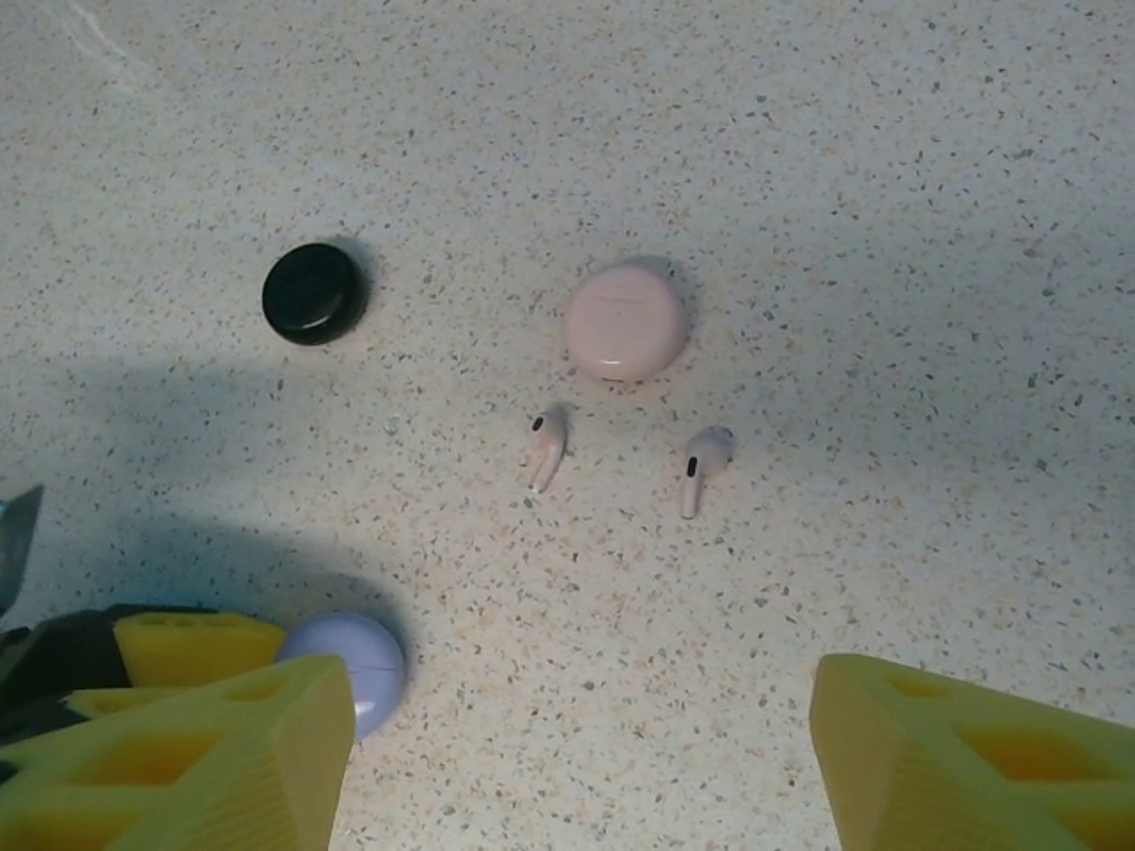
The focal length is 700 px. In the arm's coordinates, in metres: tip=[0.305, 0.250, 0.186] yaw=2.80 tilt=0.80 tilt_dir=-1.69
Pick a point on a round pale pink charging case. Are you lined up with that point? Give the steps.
Round pale pink charging case: at (625, 320)
Going straight down, the gripper lands at: (681, 669)
Offset right in the picture ≈ -0.013 m
Offset up in the picture ≈ 0.131 m
Picture right, in the arm's axes = (cos(yaw), sin(yaw)) = (cos(2.80), sin(2.80)) = (-0.942, 0.335)
Picture up, in the arm's axes = (-sin(yaw), cos(yaw)) = (-0.335, -0.942)
Move = offset right × picture right + offset up × picture up = -0.013 × (-0.942, 0.335) + 0.131 × (-0.335, -0.942) = (-0.032, -0.128) m
Target = tip + move = (0.305, 0.250) + (-0.032, -0.128) = (0.273, 0.122) m
Length of the move = √((-0.032)² + (-0.128)²) = 0.132 m
Lined up (within 0.02 m)? 0.132 ≥ 0.02, so no
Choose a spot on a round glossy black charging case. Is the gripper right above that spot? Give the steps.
Round glossy black charging case: at (314, 293)
Going straight down, the gripper lands at: (681, 669)
Offset right in the picture ≈ -0.154 m
Offset up in the picture ≈ 0.161 m
Picture right, in the arm's axes = (cos(yaw), sin(yaw)) = (cos(2.80), sin(2.80)) = (-0.942, 0.335)
Picture up, in the arm's axes = (-sin(yaw), cos(yaw)) = (-0.335, -0.942)
Move = offset right × picture right + offset up × picture up = -0.154 × (-0.942, 0.335) + 0.161 × (-0.335, -0.942) = (0.091, -0.203) m
Target = tip + move = (0.305, 0.250) + (0.091, -0.203) = (0.396, 0.047) m
Length of the move = √(0.091² + (-0.203)²) = 0.222 m
Lined up (within 0.02 m)? 0.222 ≥ 0.02, so no
